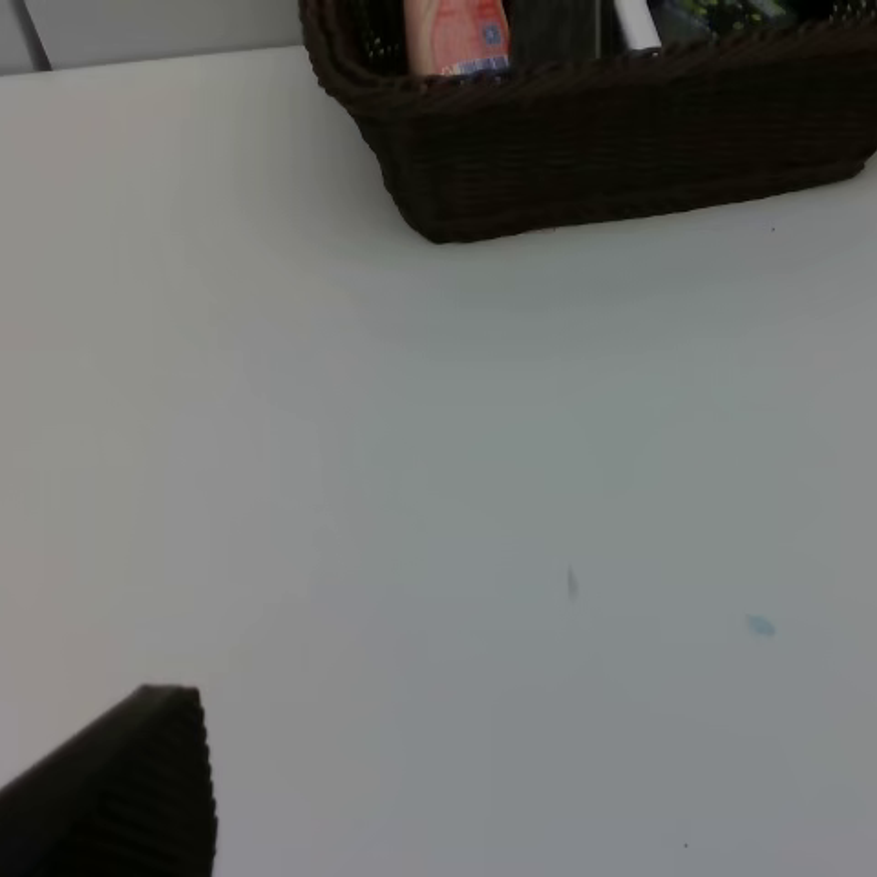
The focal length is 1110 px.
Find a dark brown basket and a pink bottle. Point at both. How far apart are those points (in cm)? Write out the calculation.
Dark brown basket: at (638, 147), depth: about 47.1 cm
Pink bottle: at (457, 35), depth: about 48.2 cm
Difference across the image: about 9.2 cm
Depth difference = 48.2 - 47.1 = 1.1 cm
Total distance = sqrt(difference across the image^2 + depth difference^2) = sqrt(9.2^2 + 1.1^2) = 9.3 cm
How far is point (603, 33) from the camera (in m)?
0.52
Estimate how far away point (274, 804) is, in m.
0.35
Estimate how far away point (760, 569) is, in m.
0.40
